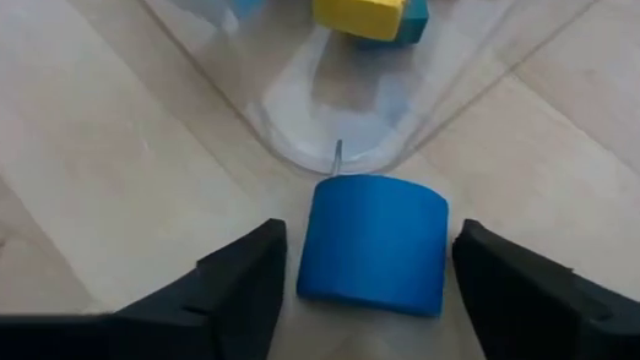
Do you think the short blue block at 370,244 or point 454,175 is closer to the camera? short blue block at 370,244
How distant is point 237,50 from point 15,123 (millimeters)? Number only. 65
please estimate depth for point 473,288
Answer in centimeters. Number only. 9.2
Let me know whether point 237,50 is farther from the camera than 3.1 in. Yes
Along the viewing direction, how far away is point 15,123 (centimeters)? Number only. 11.3
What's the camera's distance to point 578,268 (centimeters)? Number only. 11.0
